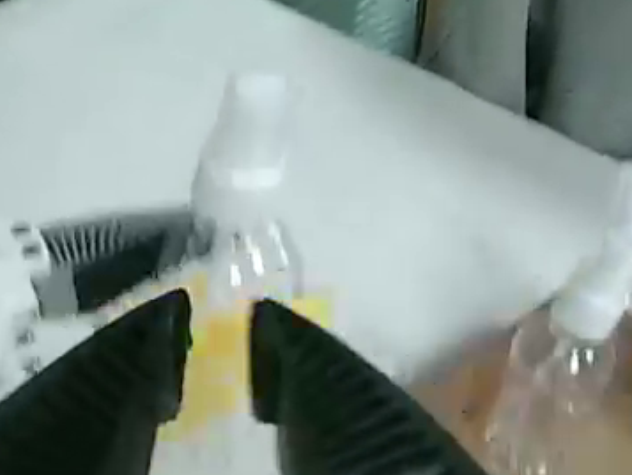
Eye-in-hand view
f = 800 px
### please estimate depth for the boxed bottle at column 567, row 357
Roughly 0.369 m

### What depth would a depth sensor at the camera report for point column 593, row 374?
Roughly 0.377 m

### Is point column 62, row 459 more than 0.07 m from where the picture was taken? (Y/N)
Y

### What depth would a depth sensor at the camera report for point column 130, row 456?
Roughly 0.104 m

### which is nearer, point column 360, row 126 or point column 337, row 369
Point column 337, row 369

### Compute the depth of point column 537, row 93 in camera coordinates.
Roughly 0.621 m

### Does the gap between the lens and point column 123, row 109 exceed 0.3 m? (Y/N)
Y

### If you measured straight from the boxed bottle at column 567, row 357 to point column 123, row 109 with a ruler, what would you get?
Roughly 0.375 m

